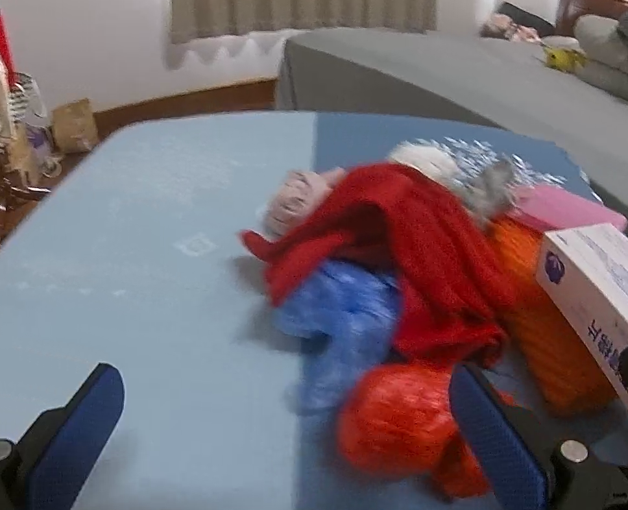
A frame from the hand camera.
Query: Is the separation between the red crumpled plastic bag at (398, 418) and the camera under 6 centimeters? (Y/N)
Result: N
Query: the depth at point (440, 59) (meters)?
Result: 1.152 meters, roughly.
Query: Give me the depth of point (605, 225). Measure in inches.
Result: Approximately 7.3 inches.
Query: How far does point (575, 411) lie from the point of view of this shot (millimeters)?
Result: It's roughly 163 millimeters from the lens.
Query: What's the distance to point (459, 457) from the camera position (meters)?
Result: The camera is 0.130 meters from point (459, 457).
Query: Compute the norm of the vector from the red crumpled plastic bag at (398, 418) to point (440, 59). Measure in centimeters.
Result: I get 129.3 centimeters.
